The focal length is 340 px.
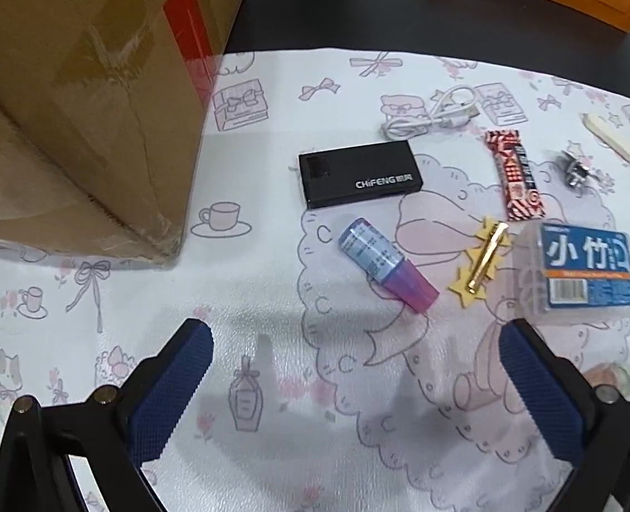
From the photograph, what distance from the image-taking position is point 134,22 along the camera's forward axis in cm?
9.9

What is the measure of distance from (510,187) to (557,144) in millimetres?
73

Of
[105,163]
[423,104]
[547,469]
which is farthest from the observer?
[423,104]

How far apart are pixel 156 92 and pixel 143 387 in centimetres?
12.4

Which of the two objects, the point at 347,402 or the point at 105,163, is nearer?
the point at 105,163

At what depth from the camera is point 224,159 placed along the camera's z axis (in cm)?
19.6

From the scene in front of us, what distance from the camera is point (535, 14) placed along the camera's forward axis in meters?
0.247

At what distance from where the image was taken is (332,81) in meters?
0.212

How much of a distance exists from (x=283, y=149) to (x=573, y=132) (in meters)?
0.221

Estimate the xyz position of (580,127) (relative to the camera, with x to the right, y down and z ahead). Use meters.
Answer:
(0.210, -0.099, 0.198)

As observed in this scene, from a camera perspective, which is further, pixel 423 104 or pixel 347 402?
pixel 423 104

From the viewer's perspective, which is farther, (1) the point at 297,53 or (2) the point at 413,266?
(1) the point at 297,53

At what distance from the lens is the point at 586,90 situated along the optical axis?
0.695 ft

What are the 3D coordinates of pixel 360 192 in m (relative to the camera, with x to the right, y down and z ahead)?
(0.024, -0.033, 0.176)

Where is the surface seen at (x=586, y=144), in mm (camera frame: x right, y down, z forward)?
(208, -82, 193)

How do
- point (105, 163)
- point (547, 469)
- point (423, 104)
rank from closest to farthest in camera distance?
point (105, 163)
point (547, 469)
point (423, 104)

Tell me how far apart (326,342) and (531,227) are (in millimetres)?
120

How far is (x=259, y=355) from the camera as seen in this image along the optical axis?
162mm

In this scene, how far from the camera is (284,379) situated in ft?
0.520

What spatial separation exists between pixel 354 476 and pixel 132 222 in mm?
153

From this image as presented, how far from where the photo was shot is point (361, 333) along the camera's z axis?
164 millimetres

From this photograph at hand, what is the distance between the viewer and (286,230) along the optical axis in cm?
18.1

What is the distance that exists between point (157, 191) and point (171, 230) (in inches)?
0.97
